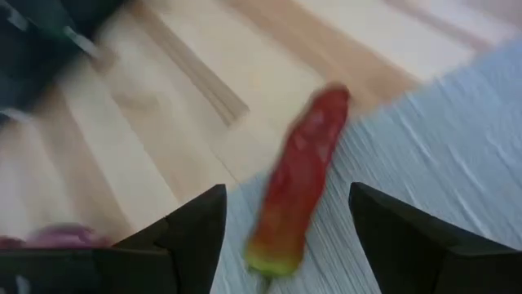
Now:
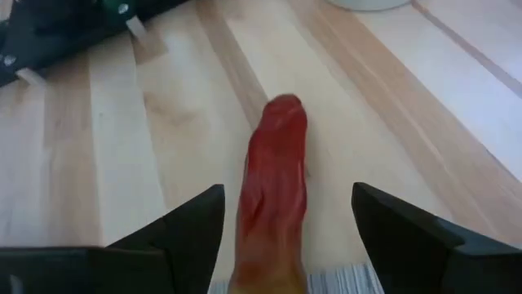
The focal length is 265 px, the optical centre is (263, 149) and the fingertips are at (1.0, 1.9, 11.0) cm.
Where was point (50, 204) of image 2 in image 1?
[74, 199]
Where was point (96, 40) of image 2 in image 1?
[57, 68]
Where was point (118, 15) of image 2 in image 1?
[66, 38]
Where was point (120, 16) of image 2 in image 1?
[68, 38]
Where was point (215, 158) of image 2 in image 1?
[192, 133]
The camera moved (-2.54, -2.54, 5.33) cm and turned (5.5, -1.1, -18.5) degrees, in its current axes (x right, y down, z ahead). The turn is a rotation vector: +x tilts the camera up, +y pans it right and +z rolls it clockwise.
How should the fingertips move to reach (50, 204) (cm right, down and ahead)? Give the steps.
Match in image 1: (74, 199)
Lens distortion: small
Corrected for the turn = (74, 199) rotated by (-5.5, 1.1, 18.5) degrees = (69, 162)
Shift in y = 162 - 204 = -42 px
Pixels from centre = 162 - 149 = 13 px
Depth = (focal length · move down - pixels from centre · move ahead) / shift = (265 · (-2.54) - 13 · 5.33) / (-42) = (-673.1 - 69.29) / (-42) = -742.39 / (-42) = 17.7 cm
Right of the camera ≈ -14.5 cm
Down from the camera ≈ 3.7 cm
Offset = (right, down, depth) - fingertips = (-14.5, 3.7, 17.7) - (1.0, 1.9, 11.0) = (-15.5, 1.8, 6.7) cm
Would the fingertips close on that exact spot? no
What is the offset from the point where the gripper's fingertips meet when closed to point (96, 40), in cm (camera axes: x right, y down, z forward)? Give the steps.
Match in image 1: (57, 68)
Lens distortion: small
Corrected for the turn = (57, 68) rotated by (-5.5, 1.1, 18.5) degrees = (102, 39)
Shift in x = 102 - 96 = 6 px, too small to triangulate
Depth ≈ 23.9 cm
Right of the camera ≈ -15.3 cm
Down from the camera ≈ -10.0 cm
Offset = (right, down, depth) - fingertips = (-15.3, -10.0, 23.9) - (1.0, 1.9, 11.0) = (-16.3, -11.9, 12.9) cm
Would the fingertips close on that exact spot? no
